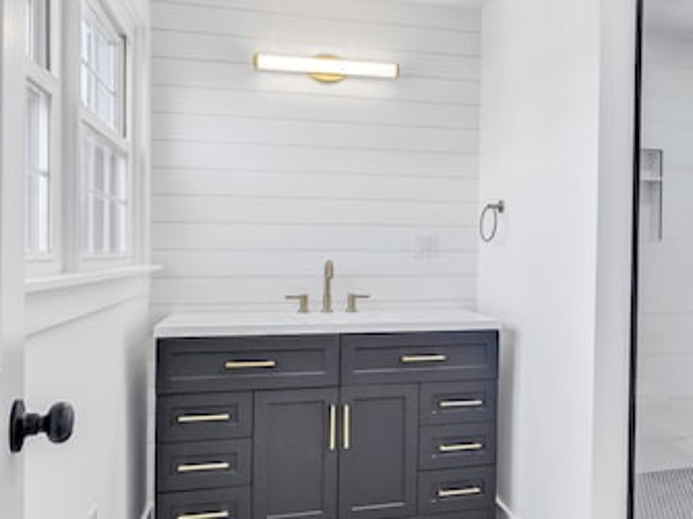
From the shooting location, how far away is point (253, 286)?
11.1ft

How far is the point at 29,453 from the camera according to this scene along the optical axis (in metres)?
1.57

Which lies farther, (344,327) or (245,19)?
(245,19)

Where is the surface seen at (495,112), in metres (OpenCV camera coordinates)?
(0.72, -0.70, 3.31)

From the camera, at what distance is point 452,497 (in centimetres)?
287

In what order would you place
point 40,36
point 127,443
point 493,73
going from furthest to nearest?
point 493,73 > point 127,443 > point 40,36

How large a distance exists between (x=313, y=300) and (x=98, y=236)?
3.59 ft

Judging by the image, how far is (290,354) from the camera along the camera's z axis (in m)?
2.81

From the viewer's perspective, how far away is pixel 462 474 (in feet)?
9.45

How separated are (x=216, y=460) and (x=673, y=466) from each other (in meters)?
1.74

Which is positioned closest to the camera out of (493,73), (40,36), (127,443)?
(40,36)

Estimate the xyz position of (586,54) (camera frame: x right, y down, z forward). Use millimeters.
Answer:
(827, -701, 2344)

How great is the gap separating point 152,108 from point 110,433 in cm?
156

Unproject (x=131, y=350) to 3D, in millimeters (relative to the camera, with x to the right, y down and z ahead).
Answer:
(-829, 363, 2821)

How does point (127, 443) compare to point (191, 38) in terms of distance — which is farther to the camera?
point (191, 38)

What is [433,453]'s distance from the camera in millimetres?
2869

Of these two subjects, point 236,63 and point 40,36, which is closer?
point 40,36

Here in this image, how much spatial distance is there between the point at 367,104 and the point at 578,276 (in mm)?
1526

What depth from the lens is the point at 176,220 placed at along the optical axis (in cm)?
332

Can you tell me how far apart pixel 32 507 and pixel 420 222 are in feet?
7.55

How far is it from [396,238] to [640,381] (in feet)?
4.89

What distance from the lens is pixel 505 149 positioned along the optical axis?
10.3 feet

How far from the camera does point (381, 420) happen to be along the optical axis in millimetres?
2845
